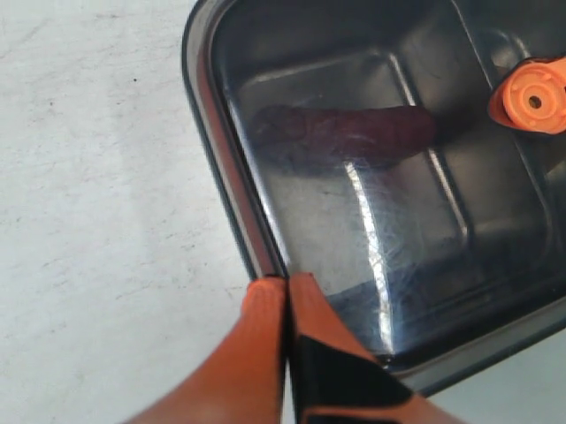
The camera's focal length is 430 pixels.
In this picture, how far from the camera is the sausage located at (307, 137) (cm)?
20.2 cm.
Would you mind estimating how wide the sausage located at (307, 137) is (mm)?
24 mm.
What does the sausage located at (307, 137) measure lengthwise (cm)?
9.4 cm.
